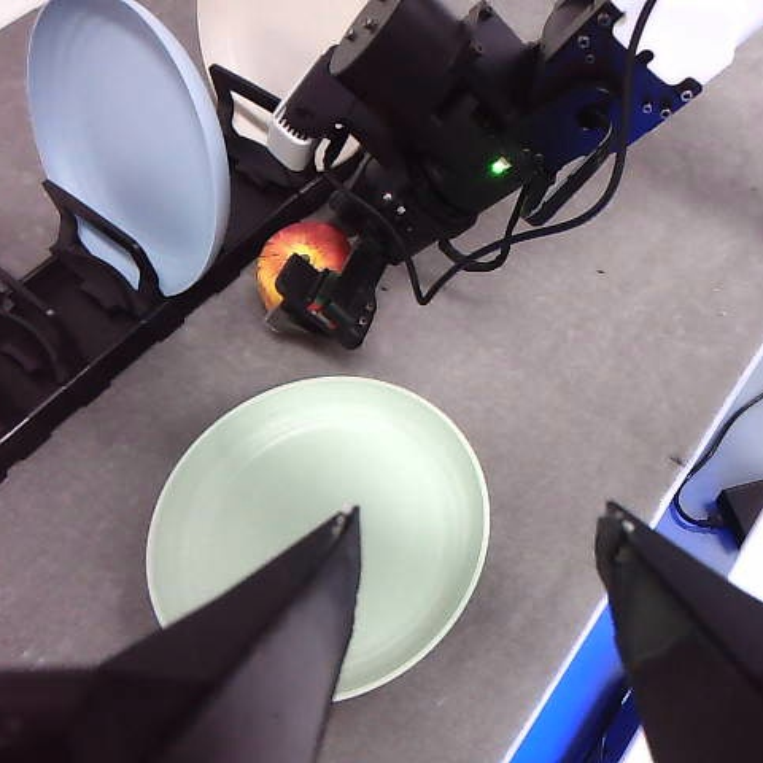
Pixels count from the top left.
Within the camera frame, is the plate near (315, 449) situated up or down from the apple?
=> down
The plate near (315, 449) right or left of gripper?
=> left
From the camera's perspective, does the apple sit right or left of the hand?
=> left
